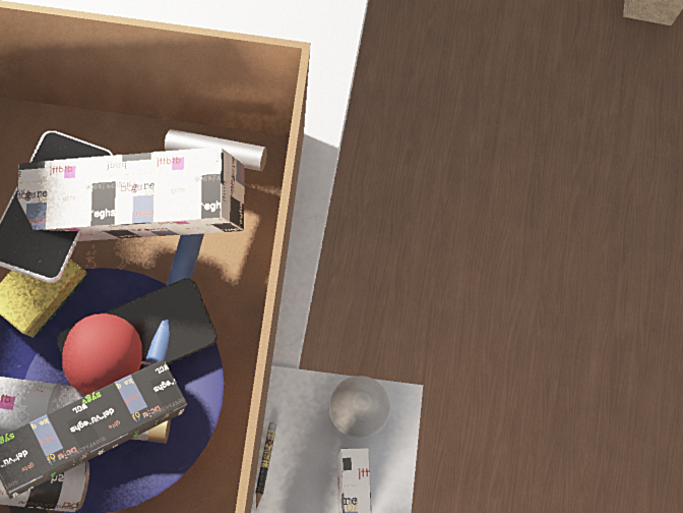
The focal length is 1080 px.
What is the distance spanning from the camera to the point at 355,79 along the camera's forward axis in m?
2.177

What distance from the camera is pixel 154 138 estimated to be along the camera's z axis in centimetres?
128.3

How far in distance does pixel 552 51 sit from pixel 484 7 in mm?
169

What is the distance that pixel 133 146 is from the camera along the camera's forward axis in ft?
4.193

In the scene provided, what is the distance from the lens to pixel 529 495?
6.374 feet

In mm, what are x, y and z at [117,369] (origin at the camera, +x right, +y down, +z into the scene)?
(-216, 109, 1041)

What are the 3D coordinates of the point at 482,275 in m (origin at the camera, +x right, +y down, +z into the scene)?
(0.270, 0.036, 2.066)

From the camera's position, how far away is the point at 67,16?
108.4 centimetres

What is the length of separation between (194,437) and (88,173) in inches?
11.49

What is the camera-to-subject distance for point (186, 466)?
110.7 centimetres

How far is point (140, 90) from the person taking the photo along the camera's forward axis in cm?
122.3

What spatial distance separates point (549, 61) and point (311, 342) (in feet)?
2.527

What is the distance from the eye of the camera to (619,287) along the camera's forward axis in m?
2.076

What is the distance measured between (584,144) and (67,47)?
1.283 m

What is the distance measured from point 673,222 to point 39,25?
1.411 m

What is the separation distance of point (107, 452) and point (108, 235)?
0.738ft

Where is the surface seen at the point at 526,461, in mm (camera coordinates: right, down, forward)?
(337, 373, 1961)

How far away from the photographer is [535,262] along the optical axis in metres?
2.081
